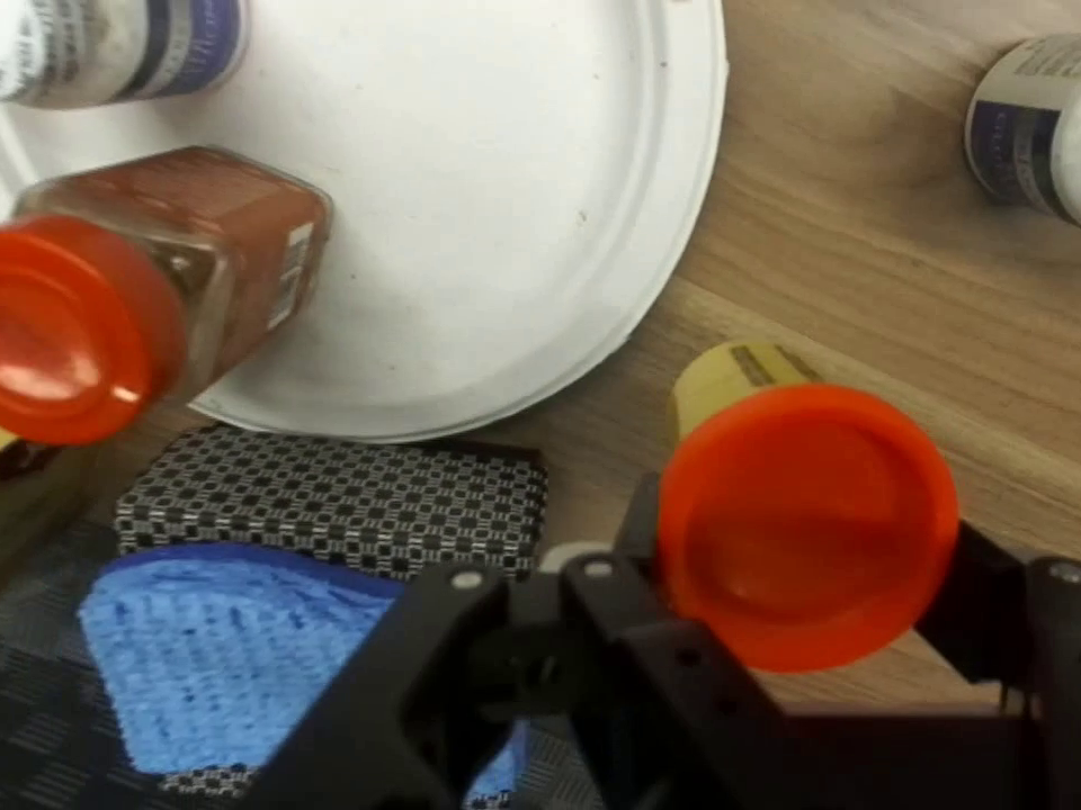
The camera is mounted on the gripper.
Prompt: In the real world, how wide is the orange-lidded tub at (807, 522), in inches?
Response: Probably around 2 inches.

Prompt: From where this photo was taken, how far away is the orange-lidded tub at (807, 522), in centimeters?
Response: Roughly 14 centimeters.

